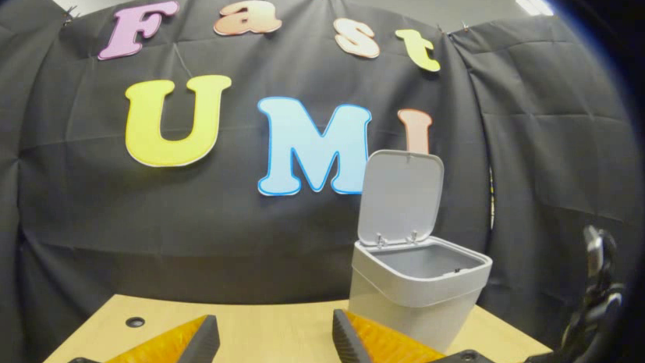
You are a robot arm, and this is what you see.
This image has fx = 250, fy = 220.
Need depth of pixel (462, 116) from the camera. Roughly is fine. about 1.12 meters
Need depth of pixel (364, 129) from the camera. Roughly is fine. about 0.87 meters
Need depth of pixel (101, 258) from the camera. Roughly is fine. about 0.54 meters
Need depth of pixel (86, 275) from the camera. Roughly is fine. about 0.51 meters
